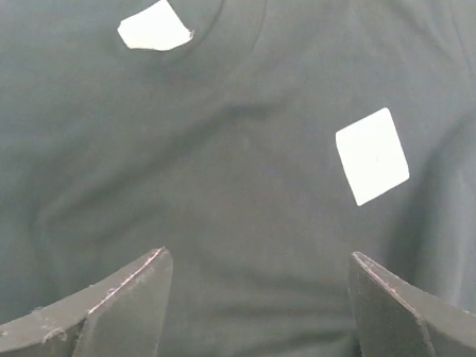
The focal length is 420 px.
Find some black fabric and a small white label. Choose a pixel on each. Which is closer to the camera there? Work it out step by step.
Black fabric: at (84, 151), depth: about 23.6 cm
Small white label: at (370, 148), depth: about 30.3 cm
Depths: 23.6 < 30.3
Answer: black fabric
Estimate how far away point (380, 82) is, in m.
0.299
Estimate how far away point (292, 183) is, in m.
0.284
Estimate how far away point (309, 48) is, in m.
0.277
